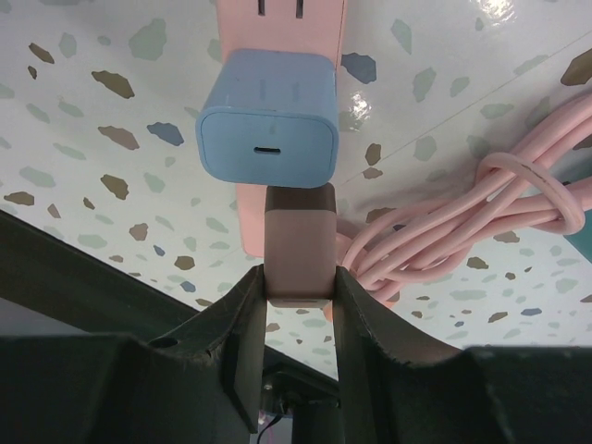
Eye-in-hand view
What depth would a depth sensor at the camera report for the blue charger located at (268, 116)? roughly 4.0 in
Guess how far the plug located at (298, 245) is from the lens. roughly 5.2 in
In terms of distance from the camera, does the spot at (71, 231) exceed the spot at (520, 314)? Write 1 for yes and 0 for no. 0
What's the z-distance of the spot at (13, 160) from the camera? roughly 8.2 in
